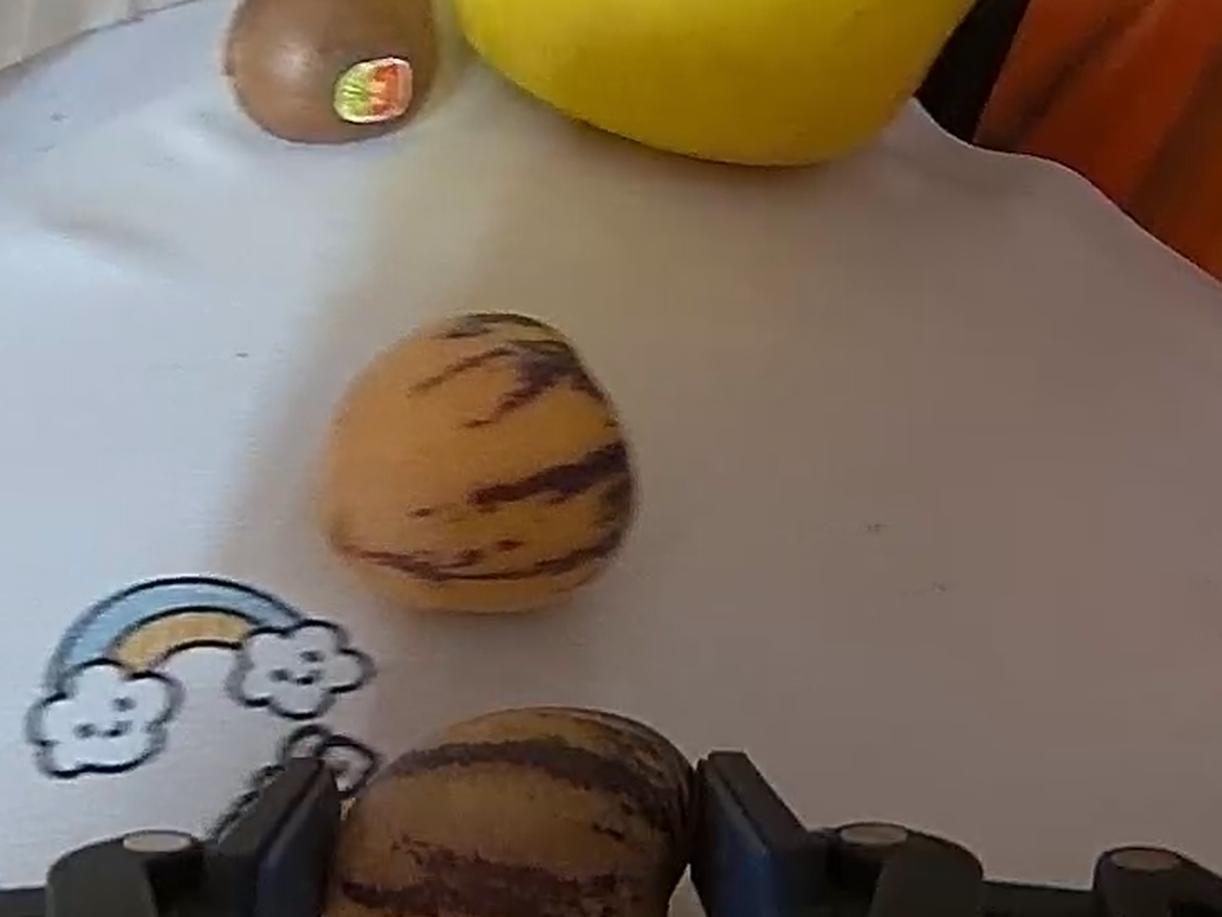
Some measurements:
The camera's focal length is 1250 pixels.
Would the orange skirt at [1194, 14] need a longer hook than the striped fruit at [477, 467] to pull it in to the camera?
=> yes
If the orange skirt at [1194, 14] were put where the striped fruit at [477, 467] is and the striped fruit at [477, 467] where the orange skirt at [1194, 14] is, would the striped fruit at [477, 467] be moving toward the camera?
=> no
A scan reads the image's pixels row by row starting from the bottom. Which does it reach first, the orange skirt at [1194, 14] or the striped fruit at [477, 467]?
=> the striped fruit
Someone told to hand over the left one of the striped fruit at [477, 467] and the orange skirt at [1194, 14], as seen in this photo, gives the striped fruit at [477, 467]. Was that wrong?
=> no
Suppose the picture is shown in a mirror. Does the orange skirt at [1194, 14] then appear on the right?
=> no
